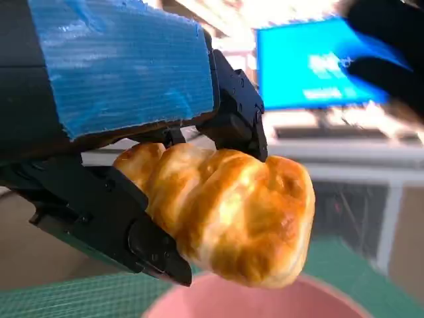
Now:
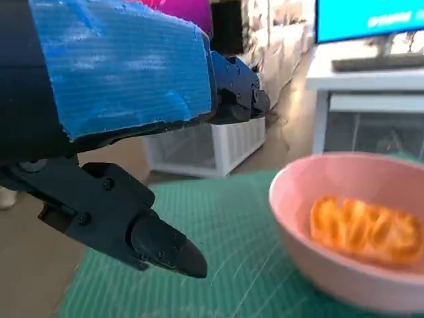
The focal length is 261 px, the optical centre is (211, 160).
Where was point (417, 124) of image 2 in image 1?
[358, 190]
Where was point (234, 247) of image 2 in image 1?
out of view
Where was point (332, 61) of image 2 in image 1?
[276, 129]
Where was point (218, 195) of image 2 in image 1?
[109, 303]
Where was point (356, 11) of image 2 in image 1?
[294, 84]
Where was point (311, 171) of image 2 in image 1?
[202, 293]
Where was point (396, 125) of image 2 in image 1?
[340, 190]
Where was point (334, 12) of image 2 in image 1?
[274, 83]
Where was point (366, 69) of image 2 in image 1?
[306, 137]
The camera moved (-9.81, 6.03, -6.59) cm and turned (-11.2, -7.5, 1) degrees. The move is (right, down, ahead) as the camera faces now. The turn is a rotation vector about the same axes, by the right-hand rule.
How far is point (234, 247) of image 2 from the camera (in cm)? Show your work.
In image 1: out of view, so can't triangulate
Depth by eye: about 33.8 cm
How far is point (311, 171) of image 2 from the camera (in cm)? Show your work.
In image 1: (202, 293)
Lens distortion: small
With the camera's turn undone = (202, 293) rotated by (11.2, 7.5, -1) degrees = (237, 234)
Parallax in x = 237 - 311 = -74 px
Pixels from centre = 237 - 211 = 26 px
Depth = (focal length * move right - pixels from centre * move ahead) / parallax = (261 * (-9.81) - 26 * (-6.59)) / (-74) = (-2560.41 - (-171.34)) / (-74) = -2389.07 / (-74) = 32.3 cm
